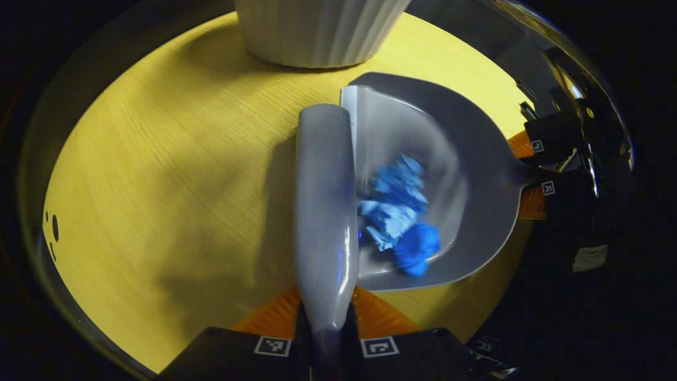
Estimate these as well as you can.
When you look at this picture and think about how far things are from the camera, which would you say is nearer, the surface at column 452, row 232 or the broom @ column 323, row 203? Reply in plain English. Looking at the surface at column 452, row 232 and the broom @ column 323, row 203, the camera sits closer to the broom @ column 323, row 203.
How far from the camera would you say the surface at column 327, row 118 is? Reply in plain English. Measured from the camera, the surface at column 327, row 118 is 12.4 cm away.
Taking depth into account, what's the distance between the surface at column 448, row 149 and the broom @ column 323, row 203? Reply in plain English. The distance of the surface at column 448, row 149 from the broom @ column 323, row 203 is about 14.8 cm.
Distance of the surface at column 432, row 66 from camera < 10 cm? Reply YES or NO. NO
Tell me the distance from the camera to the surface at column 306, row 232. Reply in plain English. The surface at column 306, row 232 appears at a camera distance of 10.1 cm.
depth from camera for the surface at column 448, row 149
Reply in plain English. Looking through the camera, the surface at column 448, row 149 is about 18.0 cm away.
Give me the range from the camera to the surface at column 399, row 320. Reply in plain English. The depth of the surface at column 399, row 320 is 8.3 cm.
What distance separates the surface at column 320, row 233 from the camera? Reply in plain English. The z-distance from the camera to the surface at column 320, row 233 is 10.1 cm.
